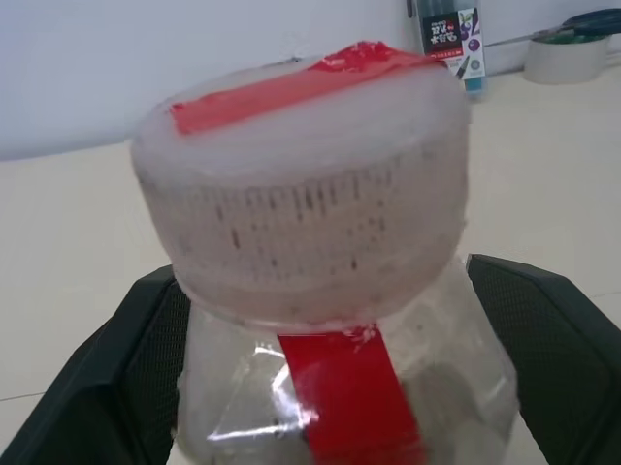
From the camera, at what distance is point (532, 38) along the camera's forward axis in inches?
18.80

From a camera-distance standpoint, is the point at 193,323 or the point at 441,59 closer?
the point at 193,323

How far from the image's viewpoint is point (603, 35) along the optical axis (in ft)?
1.487

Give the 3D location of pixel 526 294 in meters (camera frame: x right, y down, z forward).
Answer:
(0.043, 0.012, 0.075)

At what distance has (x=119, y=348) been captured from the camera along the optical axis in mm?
61

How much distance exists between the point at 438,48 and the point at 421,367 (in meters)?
0.450

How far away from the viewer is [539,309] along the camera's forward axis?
71 millimetres

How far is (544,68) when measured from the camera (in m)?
0.464

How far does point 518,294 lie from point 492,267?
1.0 cm

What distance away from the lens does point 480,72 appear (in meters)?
0.436

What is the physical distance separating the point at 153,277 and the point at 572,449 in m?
0.082

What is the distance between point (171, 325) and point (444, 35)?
0.466 meters

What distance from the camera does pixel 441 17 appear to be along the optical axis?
42.8cm

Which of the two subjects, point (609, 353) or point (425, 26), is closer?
point (609, 353)

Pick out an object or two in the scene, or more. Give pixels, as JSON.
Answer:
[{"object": "white cap", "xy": [300, 202]}]

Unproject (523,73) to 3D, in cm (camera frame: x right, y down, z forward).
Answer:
(28.4, -21.5, 50.6)

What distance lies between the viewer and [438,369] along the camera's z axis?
66 millimetres
